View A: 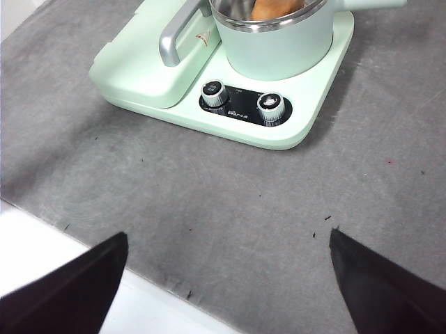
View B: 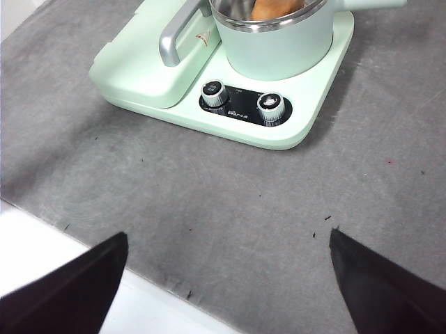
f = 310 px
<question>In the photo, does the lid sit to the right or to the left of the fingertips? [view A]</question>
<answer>left</answer>
